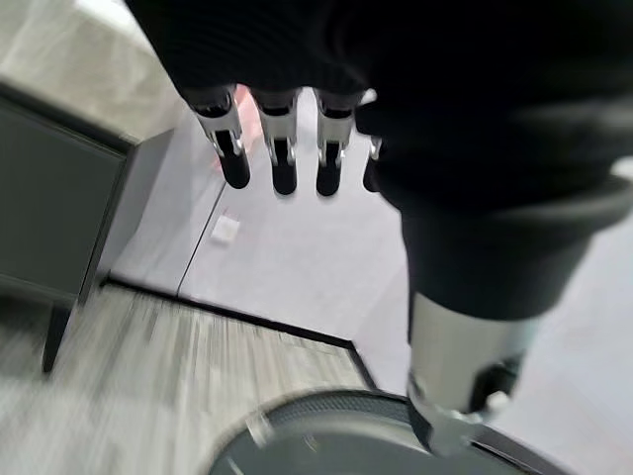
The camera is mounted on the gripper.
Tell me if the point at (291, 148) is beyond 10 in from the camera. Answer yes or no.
No.
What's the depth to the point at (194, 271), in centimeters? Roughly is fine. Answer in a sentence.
Relative to the camera, the point at (194, 271) sits at a depth of 106 cm.
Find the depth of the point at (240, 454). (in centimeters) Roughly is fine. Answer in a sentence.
From where the picture was taken, the point at (240, 454) is about 28 cm away.
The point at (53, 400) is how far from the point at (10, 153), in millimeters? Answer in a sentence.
A straight line from the point at (10, 153) to the point at (53, 400) would be 490 mm long.
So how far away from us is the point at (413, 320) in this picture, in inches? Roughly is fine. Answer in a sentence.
The estimated depth of the point at (413, 320) from the camera is 3 in.
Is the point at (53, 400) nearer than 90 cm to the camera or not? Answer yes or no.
Yes.
